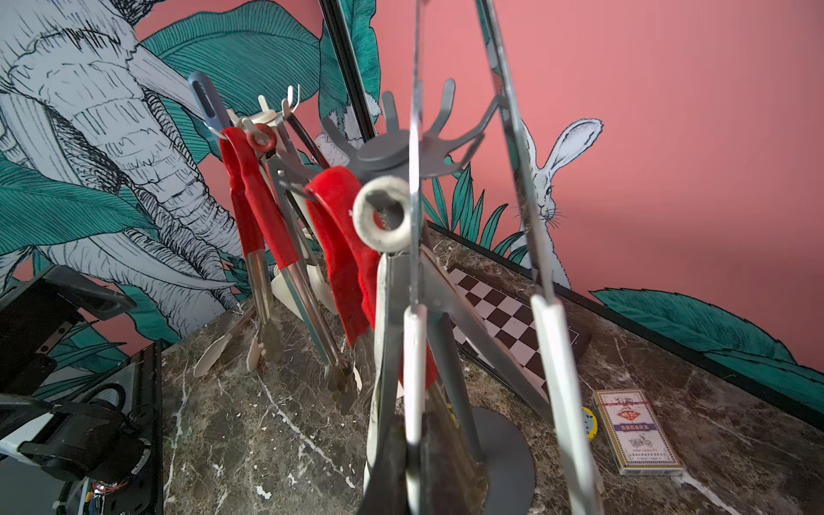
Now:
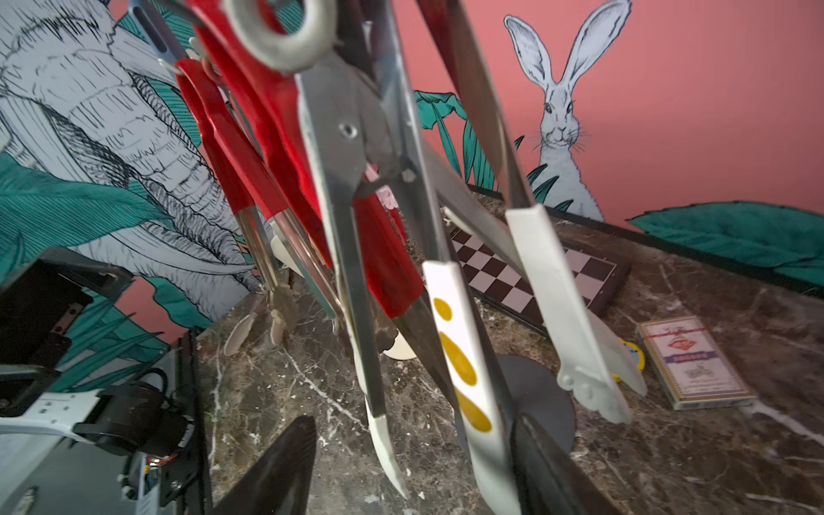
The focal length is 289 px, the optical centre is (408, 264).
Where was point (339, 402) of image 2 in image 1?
[312, 439]
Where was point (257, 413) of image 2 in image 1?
[223, 443]
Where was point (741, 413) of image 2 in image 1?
[672, 482]
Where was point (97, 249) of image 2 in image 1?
[71, 252]
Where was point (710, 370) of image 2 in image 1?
[650, 441]
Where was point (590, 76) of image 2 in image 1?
[567, 170]
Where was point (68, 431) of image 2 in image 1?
[14, 451]
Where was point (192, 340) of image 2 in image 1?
[157, 355]
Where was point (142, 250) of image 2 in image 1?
[120, 257]
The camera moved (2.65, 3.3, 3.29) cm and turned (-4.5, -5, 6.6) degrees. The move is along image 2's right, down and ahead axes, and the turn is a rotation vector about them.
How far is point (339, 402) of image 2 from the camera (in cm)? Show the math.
In image 1: (312, 439)
Lens distortion: small, but non-square pixels can throw off triangulation
Depth by eye: about 46.2 cm
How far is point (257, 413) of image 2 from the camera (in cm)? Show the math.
In image 1: (223, 443)
Lens distortion: small, but non-square pixels can throw off triangulation
Depth by eye: about 50.9 cm
